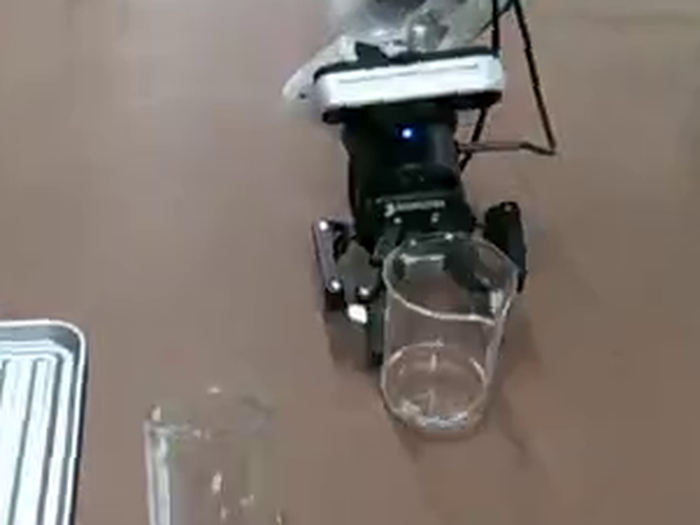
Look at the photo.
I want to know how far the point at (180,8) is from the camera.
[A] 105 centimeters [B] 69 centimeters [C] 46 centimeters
[A] 105 centimeters
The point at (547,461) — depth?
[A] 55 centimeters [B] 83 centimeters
[A] 55 centimeters
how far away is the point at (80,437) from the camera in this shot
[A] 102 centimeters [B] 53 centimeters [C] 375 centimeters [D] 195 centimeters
[B] 53 centimeters
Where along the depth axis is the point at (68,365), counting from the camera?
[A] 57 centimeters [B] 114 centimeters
[A] 57 centimeters
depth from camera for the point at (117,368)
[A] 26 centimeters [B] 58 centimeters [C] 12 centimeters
[B] 58 centimeters
